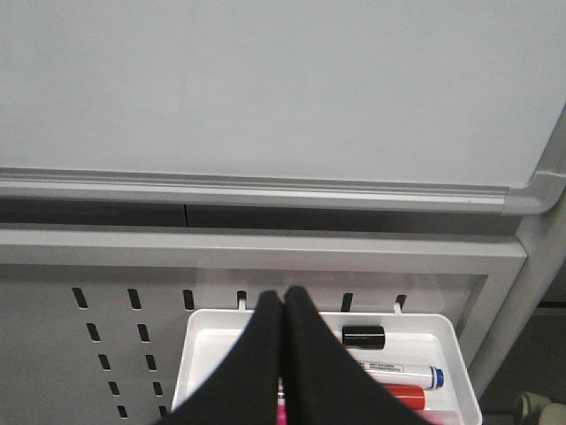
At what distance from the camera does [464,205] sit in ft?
0.92

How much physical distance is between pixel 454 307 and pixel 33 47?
0.33 meters

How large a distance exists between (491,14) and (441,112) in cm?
5.2

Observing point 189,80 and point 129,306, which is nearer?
point 189,80

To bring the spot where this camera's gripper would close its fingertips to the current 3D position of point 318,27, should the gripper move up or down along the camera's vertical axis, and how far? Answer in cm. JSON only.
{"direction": "up", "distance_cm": 11.7}

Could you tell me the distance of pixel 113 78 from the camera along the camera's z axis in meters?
0.22

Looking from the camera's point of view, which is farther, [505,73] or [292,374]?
[505,73]

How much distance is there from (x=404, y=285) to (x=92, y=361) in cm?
27.6

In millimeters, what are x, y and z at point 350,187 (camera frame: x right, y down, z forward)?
(41, -10, 274)

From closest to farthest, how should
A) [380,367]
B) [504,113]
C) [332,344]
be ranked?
[332,344]
[504,113]
[380,367]

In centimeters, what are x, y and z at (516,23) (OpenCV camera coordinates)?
(11.6, -9.0, 22.0)

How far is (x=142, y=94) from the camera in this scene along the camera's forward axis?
0.23 meters

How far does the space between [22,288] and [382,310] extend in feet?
0.90

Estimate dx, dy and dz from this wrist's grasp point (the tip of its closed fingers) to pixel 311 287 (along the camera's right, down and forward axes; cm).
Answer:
(1.8, 3.2, 21.0)

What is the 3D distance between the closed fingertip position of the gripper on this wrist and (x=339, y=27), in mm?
153

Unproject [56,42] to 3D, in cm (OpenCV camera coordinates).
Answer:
(-11.2, -7.8, 21.2)

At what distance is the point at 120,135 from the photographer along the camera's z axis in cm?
24.4

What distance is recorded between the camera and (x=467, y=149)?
25.5 cm

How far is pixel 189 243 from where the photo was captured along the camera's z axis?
29.1cm

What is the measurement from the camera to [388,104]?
0.24m

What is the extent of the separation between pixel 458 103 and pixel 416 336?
7.51 inches

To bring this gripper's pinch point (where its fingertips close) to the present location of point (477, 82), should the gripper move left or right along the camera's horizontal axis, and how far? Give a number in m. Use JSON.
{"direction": "right", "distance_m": 0.101}

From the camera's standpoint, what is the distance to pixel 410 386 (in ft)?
1.01

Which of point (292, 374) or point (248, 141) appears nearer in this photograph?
point (292, 374)

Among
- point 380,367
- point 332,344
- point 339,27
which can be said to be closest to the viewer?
point 332,344

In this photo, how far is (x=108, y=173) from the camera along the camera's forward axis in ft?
0.85

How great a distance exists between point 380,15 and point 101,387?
0.39 m
